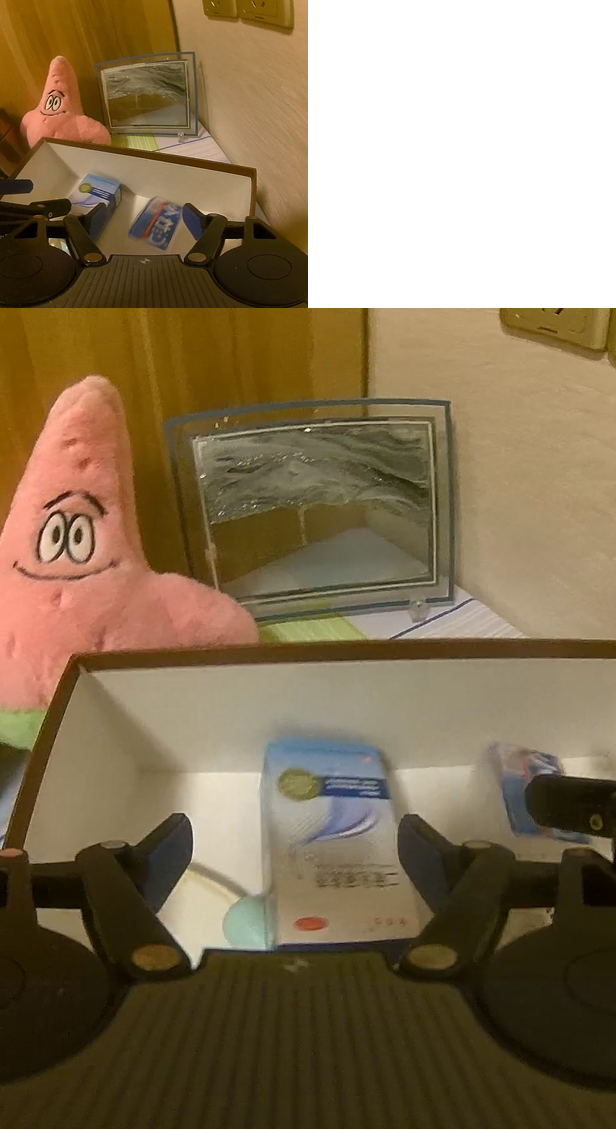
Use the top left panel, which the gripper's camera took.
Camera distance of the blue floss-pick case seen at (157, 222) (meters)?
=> 0.228 m.
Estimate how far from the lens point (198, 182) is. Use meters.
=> 0.203 m, roughly.
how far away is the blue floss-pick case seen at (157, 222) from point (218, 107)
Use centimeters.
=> Around 23.5 cm.
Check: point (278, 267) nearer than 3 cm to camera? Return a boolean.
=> false
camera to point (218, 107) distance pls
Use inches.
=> Point (218, 107) sits about 12.4 in away.
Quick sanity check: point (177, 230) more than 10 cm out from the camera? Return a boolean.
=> true
